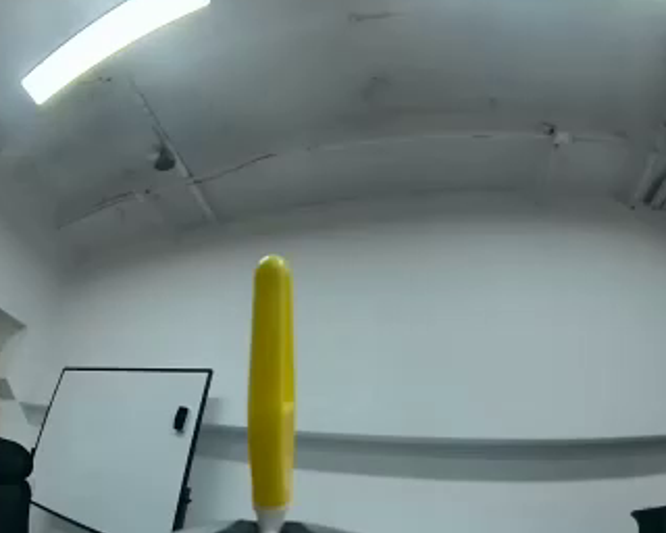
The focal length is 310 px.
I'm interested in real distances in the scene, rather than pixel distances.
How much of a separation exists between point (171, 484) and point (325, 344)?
106.7 centimetres

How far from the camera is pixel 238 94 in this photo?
2.120 metres

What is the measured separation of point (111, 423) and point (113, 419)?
2.7 centimetres

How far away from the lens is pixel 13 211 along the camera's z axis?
213.2cm

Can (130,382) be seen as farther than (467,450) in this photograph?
Yes

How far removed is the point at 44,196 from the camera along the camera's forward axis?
2.483m

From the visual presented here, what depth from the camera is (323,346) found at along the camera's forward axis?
1.661 metres

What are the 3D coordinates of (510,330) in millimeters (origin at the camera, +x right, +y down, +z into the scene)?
(946, 285, 1594)

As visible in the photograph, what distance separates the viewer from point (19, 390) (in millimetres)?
1706

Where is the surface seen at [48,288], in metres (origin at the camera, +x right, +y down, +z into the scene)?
(-2.722, 0.023, 2.358)

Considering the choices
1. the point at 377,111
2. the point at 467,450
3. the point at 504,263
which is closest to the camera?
the point at 467,450

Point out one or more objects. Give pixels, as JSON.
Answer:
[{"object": "yellow handle", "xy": [269, 382]}]

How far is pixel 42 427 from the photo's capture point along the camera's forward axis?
1.311 m

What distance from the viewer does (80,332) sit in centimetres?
207.1

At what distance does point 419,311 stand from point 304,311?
647 mm

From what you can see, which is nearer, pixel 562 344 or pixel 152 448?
pixel 152 448

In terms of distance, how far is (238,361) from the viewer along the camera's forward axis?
1665 mm

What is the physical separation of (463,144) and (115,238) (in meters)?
3.039
